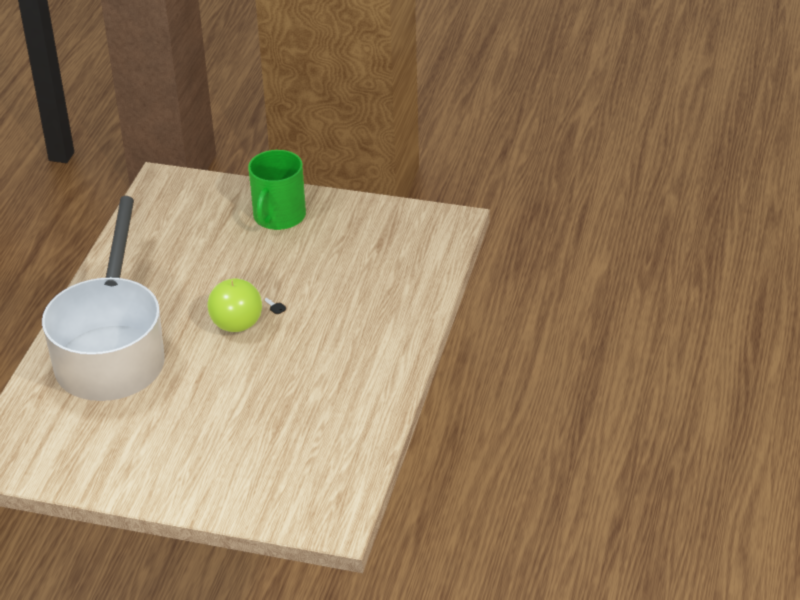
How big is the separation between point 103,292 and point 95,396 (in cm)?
17.4

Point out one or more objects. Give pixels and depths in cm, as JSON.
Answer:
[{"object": "pot", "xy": [106, 328], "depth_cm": 270.3}]

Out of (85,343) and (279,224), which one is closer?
(85,343)

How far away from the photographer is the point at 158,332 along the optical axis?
2.592m

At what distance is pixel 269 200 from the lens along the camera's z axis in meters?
2.846

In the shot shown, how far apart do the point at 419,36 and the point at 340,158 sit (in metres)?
0.848

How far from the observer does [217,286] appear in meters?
2.670

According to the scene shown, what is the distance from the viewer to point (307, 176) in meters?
4.353

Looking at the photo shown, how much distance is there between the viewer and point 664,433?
378.1 centimetres

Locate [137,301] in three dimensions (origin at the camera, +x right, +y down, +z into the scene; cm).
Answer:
(-39.5, 0.2, 266.2)

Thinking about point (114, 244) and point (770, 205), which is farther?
point (770, 205)

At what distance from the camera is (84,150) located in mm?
4630

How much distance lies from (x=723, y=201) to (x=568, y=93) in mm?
603

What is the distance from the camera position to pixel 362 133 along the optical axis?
4224mm

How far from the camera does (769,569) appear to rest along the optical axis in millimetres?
3486

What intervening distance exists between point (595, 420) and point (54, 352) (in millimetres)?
1568

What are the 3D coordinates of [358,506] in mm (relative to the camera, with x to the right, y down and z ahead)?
(-57, 282, 2414)

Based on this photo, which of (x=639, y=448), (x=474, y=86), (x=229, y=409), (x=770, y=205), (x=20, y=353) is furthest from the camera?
(x=474, y=86)
